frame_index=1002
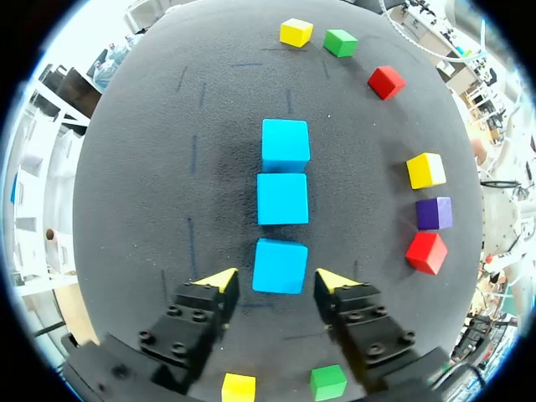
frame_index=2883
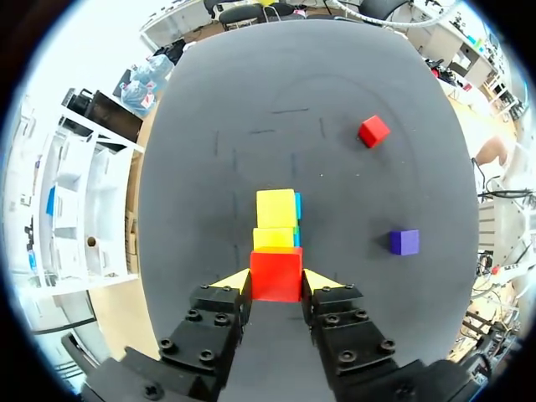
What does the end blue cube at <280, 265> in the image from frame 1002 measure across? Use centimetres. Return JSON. {"result_cm": 3.1}
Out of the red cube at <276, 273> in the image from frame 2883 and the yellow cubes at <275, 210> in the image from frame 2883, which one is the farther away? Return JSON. {"result": "yellow cubes"}
